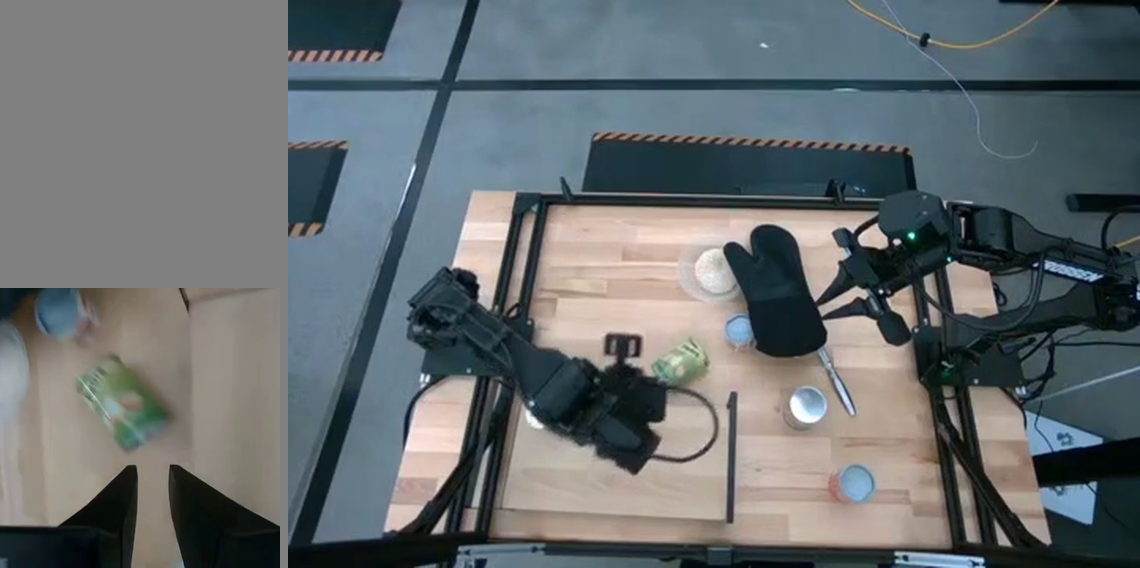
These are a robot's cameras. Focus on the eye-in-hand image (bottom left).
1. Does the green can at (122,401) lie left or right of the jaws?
left
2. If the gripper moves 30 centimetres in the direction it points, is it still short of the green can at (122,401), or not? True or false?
false
